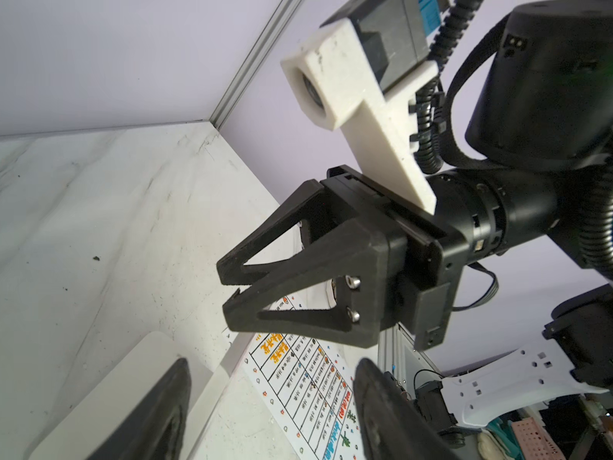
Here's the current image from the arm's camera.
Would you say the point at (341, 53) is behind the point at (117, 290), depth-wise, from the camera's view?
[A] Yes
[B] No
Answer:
[B]
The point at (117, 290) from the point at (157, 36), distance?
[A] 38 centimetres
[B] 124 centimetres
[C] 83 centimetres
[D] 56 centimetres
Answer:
[A]
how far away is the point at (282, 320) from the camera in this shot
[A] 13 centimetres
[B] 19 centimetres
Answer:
[A]
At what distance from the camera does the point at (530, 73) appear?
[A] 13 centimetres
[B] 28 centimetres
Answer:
[A]
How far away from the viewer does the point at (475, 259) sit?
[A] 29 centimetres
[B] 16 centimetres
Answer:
[B]
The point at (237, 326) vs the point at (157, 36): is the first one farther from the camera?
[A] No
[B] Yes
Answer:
[A]
